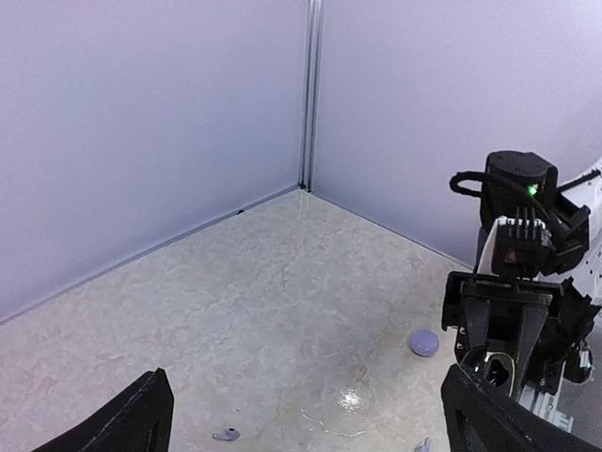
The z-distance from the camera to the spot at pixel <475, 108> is 24.2 inches.
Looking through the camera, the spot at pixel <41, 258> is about 20.0 inches away.
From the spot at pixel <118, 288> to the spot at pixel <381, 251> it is 21.6 inches.
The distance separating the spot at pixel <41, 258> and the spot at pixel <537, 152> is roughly 39.8 inches.
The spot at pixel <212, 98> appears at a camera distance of 26.7 inches.
